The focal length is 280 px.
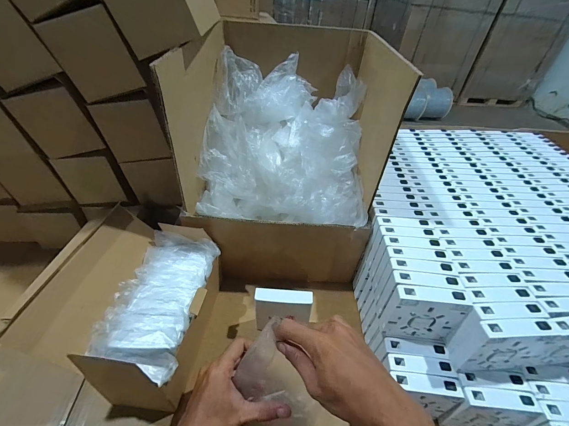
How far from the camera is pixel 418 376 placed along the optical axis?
34.2cm

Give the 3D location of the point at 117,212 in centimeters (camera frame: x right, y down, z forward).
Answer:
(-25.1, 0.0, 41.9)

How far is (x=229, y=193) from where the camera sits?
18.85 inches

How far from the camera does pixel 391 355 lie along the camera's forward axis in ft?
1.18

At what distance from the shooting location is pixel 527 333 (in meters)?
0.30

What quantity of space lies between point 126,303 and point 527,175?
0.76 m

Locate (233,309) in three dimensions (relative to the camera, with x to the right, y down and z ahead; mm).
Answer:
(-88, 166, 482)

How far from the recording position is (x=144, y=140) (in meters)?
0.49

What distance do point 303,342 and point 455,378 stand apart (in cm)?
21.2

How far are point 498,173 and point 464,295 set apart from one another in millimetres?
364

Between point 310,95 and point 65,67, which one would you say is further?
point 310,95

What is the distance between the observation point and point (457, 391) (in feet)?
1.09

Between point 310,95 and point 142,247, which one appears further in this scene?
point 310,95

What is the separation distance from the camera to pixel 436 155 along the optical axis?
0.59 m

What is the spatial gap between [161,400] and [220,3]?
2718mm

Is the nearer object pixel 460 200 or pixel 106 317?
pixel 106 317

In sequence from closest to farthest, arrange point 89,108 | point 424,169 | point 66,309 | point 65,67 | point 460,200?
1. point 66,309
2. point 65,67
3. point 89,108
4. point 460,200
5. point 424,169

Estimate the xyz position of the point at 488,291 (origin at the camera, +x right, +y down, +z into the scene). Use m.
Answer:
(0.253, 0.097, 0.342)

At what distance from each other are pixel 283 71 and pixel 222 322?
0.46 meters

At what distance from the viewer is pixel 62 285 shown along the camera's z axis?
1.083 ft

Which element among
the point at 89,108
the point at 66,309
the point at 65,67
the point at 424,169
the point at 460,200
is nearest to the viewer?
the point at 66,309

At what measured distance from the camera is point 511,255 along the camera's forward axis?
0.39 metres

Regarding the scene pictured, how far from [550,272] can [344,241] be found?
27.5 centimetres
